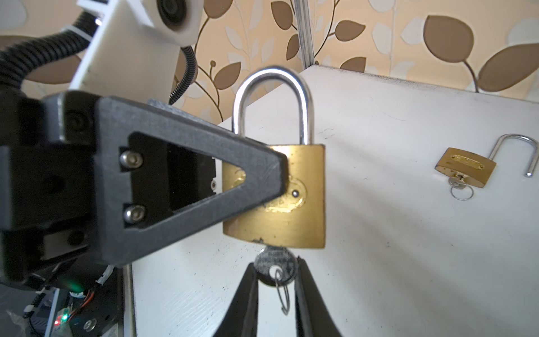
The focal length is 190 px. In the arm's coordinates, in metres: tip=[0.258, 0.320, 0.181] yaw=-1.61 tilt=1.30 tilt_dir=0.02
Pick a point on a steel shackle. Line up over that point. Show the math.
Steel shackle: pixel (272, 73)
Going straight down, the gripper lands at: (274, 271)
Offset right in the image ≈ 0.016 m
Offset up in the image ≈ 0.049 m
Image right, in the arm's axes = (cos(yaw), sin(yaw)) = (cos(-1.61), sin(-1.61)) = (-0.039, -0.999)
Image up, in the arm's axes = (-sin(yaw), cos(yaw)) = (0.999, -0.039)
Move = offset right × image right + offset up × image up = 0.016 × (-0.039, -0.999) + 0.049 × (0.999, -0.039) = (0.048, -0.018) m
New position = tip + move = (0.258, 0.320) + (0.048, -0.018) = (0.306, 0.302) m
Length of the move = √(0.048² + (-0.018)²) = 0.051 m
Lined up to begin with (within 0.02 m)? 0.051 ≥ 0.02, so no
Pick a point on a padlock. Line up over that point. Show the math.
Padlock: pixel (287, 222)
Going straight down, the gripper lands at: (274, 271)
Offset right in the image ≈ 0.013 m
Offset up in the image ≈ 0.006 m
Image right, in the arm's axes = (cos(yaw), sin(yaw)) = (cos(-1.61), sin(-1.61)) = (-0.039, -0.999)
Image up, in the arm's axes = (-sin(yaw), cos(yaw)) = (0.999, -0.039)
Move = offset right × image right + offset up × image up = 0.013 × (-0.039, -0.999) + 0.006 × (0.999, -0.039) = (0.005, -0.013) m
New position = tip + move = (0.258, 0.320) + (0.005, -0.013) = (0.263, 0.307) m
Length of the move = √(0.005² + (-0.013)²) = 0.014 m
Lined up to begin with (within 0.02 m)? 0.014 < 0.02, so yes
